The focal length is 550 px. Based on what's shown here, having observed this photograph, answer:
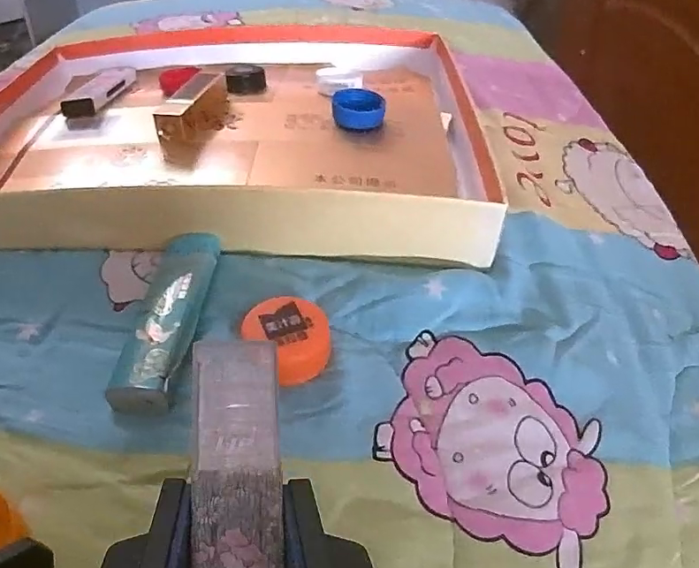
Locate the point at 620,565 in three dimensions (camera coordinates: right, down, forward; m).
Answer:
(0.087, 0.080, 0.135)

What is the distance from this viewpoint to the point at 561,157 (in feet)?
1.023

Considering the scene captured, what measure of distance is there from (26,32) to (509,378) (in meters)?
2.153

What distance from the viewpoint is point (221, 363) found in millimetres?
120

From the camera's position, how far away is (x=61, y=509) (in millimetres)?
136

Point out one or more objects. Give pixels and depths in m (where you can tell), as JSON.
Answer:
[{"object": "teal cylindrical tube", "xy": [163, 324], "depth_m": 0.180}, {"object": "shallow orange-rimmed cardboard tray", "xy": [339, 223], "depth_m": 0.213}, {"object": "orange labelled round lid", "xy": [285, 341]}, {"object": "clear floral-printed rectangular box", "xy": [239, 499]}]

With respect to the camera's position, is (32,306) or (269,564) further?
(32,306)

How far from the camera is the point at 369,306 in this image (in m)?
0.202

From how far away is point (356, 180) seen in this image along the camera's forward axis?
0.873 feet

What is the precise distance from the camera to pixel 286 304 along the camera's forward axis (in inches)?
7.33

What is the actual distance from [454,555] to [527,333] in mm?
92

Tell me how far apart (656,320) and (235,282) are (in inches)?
7.15

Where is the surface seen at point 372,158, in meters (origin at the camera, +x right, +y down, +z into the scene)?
(0.013, -0.065, 0.280)

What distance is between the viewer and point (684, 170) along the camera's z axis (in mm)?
612

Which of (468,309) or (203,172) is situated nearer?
(468,309)

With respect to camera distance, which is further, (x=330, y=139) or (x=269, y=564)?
(x=330, y=139)

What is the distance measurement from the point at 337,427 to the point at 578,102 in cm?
34.8

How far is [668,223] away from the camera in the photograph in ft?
0.898
